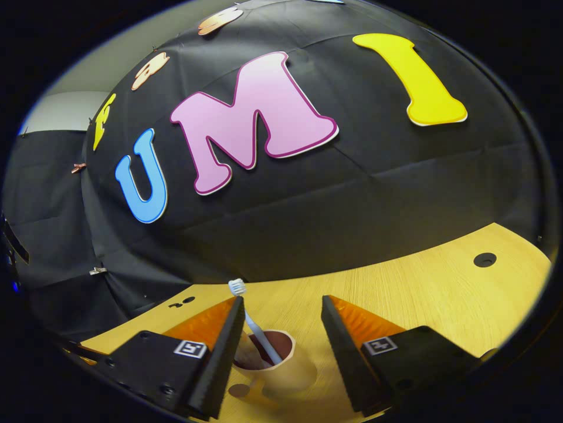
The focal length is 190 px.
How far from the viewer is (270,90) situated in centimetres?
31.7

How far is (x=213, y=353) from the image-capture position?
62 mm

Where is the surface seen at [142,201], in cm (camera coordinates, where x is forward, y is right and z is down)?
(51.7, -47.4, -4.4)

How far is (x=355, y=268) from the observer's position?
0.413 m

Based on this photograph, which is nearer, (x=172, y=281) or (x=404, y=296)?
(x=404, y=296)

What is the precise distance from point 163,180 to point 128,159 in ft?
0.767

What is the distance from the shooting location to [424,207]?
308 mm

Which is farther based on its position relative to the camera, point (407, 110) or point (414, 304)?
point (407, 110)

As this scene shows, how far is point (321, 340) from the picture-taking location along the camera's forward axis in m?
0.218

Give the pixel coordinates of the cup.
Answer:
[272, 371]

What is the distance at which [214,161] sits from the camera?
40.1 cm

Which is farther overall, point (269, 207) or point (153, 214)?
point (153, 214)

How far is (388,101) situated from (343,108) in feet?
0.316

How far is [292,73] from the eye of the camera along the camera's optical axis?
29.2cm

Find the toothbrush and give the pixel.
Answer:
(264, 343)

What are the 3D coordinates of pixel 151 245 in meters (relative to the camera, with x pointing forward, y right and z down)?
(0.614, -0.517, 0.149)

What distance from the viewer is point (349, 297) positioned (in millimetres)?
308

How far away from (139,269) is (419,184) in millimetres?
1076

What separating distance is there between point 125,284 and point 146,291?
0.126 m
